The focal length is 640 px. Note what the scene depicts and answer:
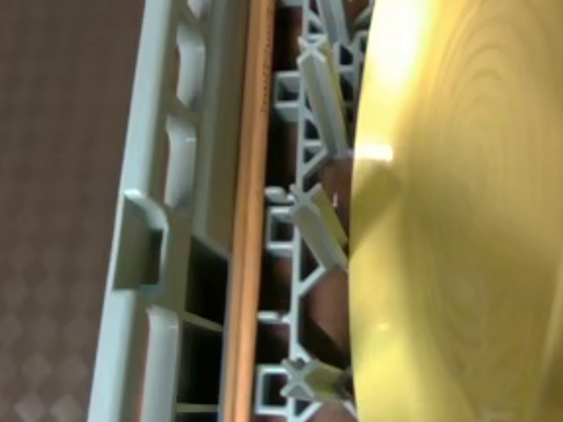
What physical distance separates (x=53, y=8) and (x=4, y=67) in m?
0.043

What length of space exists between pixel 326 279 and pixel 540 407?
191mm

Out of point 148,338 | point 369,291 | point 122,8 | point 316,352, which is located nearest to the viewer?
point 148,338

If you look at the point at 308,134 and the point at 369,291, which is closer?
the point at 369,291

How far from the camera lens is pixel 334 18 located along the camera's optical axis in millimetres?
280

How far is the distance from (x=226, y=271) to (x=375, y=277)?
66mm

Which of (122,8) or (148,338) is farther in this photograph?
(122,8)

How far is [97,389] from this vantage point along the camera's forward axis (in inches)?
7.29

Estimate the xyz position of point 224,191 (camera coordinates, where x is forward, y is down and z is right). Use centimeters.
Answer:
(26.4, -0.8, -2.3)

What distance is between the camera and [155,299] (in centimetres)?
21.0

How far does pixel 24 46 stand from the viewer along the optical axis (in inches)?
13.81

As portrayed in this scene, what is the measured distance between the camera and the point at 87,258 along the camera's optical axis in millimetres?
303

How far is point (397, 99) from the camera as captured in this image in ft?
0.755

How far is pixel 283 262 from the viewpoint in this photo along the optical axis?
0.282m

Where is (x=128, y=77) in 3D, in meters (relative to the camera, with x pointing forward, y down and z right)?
(0.330, -0.069, -0.079)

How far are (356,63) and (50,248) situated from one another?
17.1 centimetres

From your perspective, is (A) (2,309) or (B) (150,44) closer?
(B) (150,44)

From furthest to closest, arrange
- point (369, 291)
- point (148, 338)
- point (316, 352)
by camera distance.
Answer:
point (316, 352)
point (369, 291)
point (148, 338)

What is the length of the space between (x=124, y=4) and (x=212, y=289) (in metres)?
0.175

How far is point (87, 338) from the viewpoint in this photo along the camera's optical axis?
0.291 metres

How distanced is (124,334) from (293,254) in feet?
0.337

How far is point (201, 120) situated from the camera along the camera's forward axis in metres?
0.251

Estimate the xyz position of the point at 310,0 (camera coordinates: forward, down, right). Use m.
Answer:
(0.313, -0.105, 0.015)
